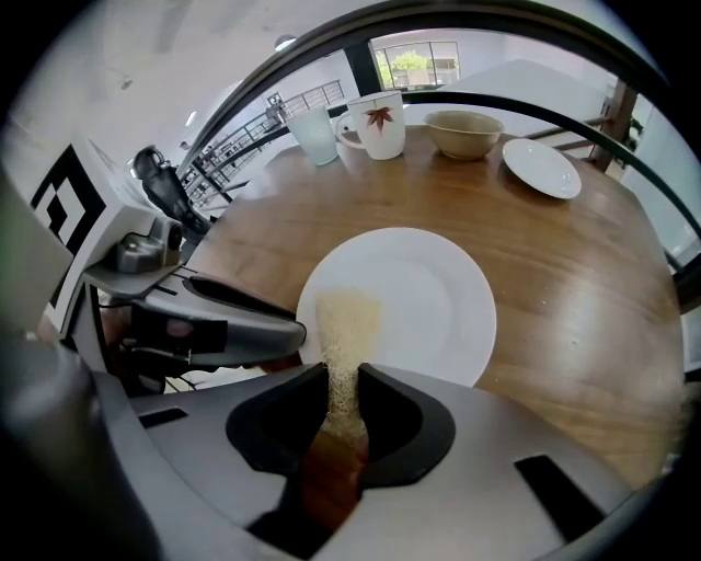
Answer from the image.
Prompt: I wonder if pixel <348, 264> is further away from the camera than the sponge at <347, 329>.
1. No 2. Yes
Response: 2.

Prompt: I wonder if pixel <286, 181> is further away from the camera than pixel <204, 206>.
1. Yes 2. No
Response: 2.

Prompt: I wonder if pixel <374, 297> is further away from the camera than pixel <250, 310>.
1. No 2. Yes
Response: 2.

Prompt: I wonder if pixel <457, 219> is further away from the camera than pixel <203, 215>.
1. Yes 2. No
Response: 2.

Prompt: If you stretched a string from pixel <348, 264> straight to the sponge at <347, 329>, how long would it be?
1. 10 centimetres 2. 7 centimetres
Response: 2.

